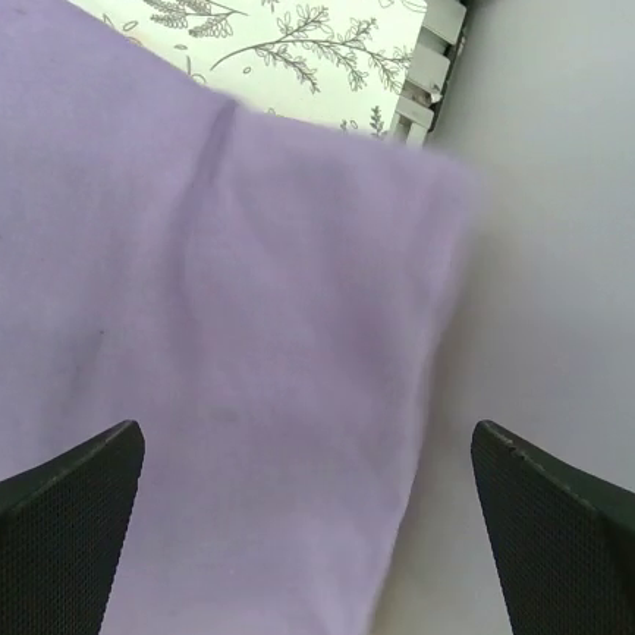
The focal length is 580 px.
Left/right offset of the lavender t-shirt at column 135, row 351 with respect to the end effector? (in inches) Something like 2.8 in left.
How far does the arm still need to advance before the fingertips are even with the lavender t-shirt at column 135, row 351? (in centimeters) 7.3 cm ahead.
